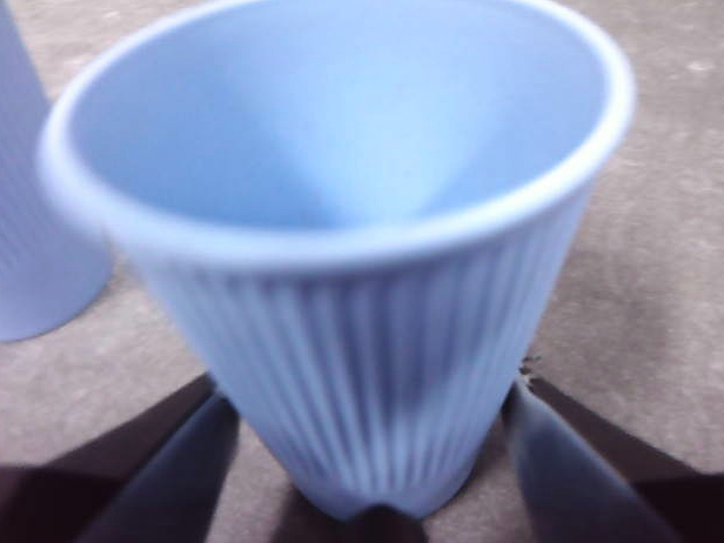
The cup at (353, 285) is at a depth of 57 millimeters.
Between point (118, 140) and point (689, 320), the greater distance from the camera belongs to point (689, 320).
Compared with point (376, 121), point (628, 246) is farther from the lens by 73 millimeters.
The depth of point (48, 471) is 62 millimeters.
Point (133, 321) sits 197 millimeters from the camera.
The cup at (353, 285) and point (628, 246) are 167 millimeters apart.
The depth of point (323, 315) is 61 millimeters.
